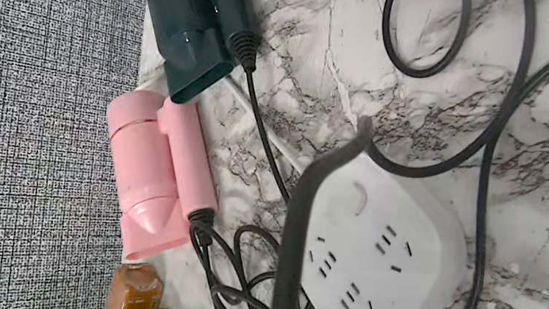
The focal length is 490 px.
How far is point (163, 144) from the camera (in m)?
0.498
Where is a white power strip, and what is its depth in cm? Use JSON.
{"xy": [384, 262], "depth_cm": 28.7}
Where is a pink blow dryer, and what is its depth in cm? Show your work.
Location: (158, 142)
Opposite edges: (153, 91), (172, 246)
Size in pixels = √((172 - 153)² + (246 - 91)²) = 156 px
True size ≈ 15.7 cm
Depth = focal length · true size / size in pixels = 490 · 15.7 / 156 = 49.3 cm
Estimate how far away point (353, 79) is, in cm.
36.4
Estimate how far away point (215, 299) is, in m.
0.396
